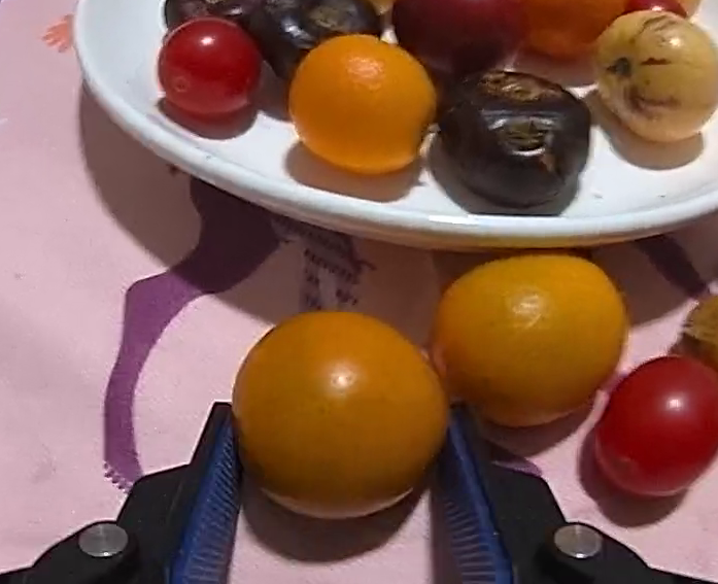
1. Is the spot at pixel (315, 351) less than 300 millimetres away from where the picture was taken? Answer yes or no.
Yes
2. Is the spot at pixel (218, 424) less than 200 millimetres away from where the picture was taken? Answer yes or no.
Yes
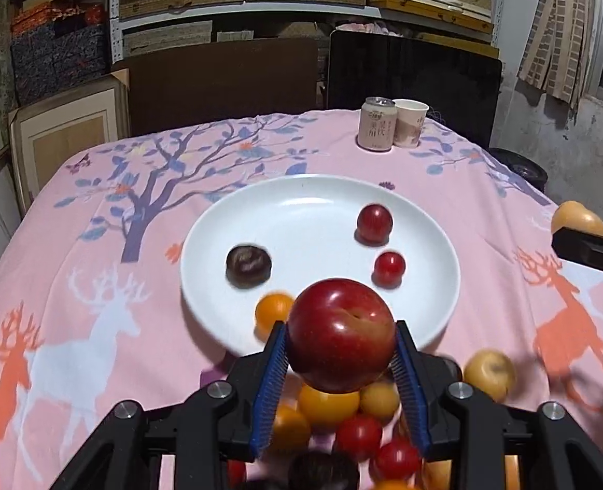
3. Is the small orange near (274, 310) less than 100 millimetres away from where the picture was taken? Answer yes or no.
No
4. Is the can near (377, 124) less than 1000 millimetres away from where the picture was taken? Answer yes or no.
Yes
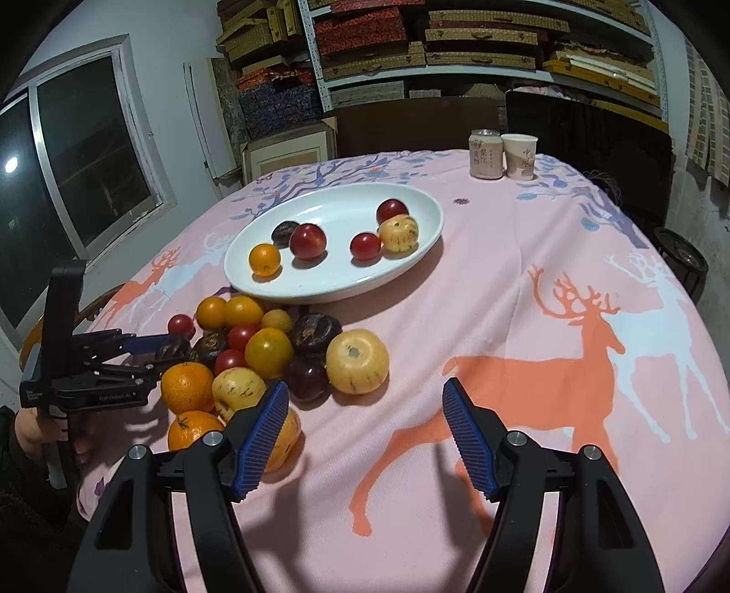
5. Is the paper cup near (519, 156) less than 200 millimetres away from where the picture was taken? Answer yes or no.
No
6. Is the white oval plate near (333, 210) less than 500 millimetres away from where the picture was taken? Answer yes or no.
Yes
